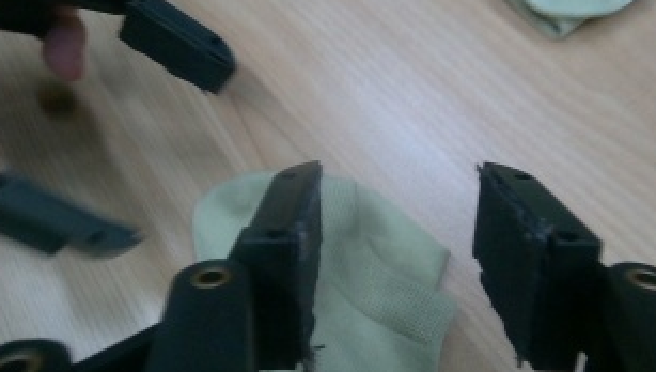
Judge whether point [375, 137] lies more than 300 millimeters away from the camera. Answer yes or no.
No.

Farther one, the cloth located at [372, 319] or point [317, 41]?
Point [317, 41].

Need depth of point [116, 86] from the camera. [millimetres] A rough figure will do.
214 millimeters.

